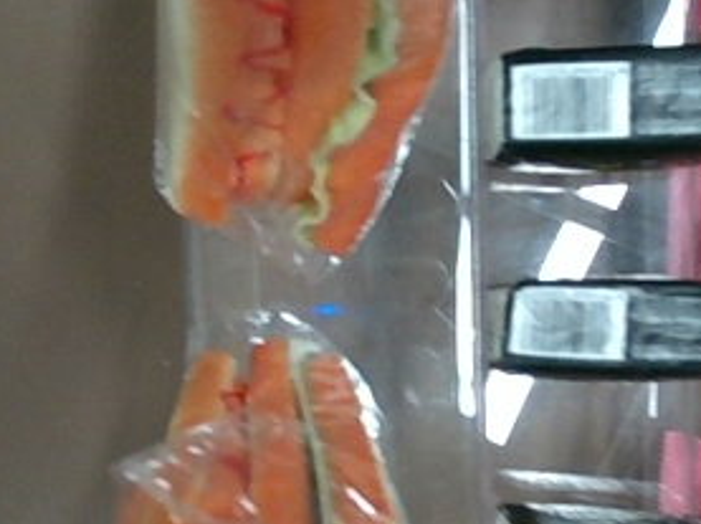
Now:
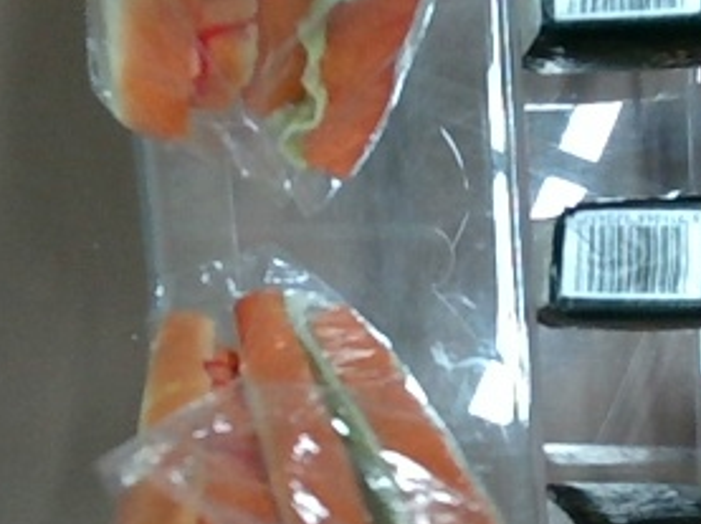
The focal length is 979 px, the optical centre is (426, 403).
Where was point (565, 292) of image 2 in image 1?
[513, 349]
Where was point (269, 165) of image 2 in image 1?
[285, 246]
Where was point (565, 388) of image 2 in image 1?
[534, 424]
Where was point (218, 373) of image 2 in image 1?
[231, 401]
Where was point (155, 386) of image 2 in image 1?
[183, 407]
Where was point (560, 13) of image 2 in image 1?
[518, 133]
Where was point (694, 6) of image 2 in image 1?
[624, 131]
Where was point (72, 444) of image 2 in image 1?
[108, 451]
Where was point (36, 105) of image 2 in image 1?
[95, 164]
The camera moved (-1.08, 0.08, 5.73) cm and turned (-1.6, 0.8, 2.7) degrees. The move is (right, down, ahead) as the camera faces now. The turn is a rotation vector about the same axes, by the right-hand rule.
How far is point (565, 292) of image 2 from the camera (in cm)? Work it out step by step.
Match in image 1: (513, 349)
Lens distortion: small
Without the rotation = (513, 349) rotated by (1.6, -0.8, -2.7) degrees = (496, 318)
Disparity in x = 496 - 565 = -69 px
Pixels from centre = 496 - 426 = 70 px
Depth = (focal length * move right - pixels from centre * move ahead) / disparity = (979 * (-1.08) - 70 * 5.73) / (-69) = (-1057.32 - 401.1) / (-69) = -1458.42 / (-69) = 21.1 cm
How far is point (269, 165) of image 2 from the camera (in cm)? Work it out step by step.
Match in image 1: (285, 246)
Lens distortion: small
Without the rotation = (285, 246) rotated by (1.6, -0.8, -2.7) degrees = (262, 225)
Disparity in y = 225 - 165 = 60 px
Pixels from centre = 225 - 403 = -178 px
Depth = (focal length * move down - pixels from centre * move ahead) / disparity = (979 * 0.08 - (-178) * 5.73) / 60 = (78.32 - (-1019.94)) / 60 = 1098.26 / 60 = 18.3 cm
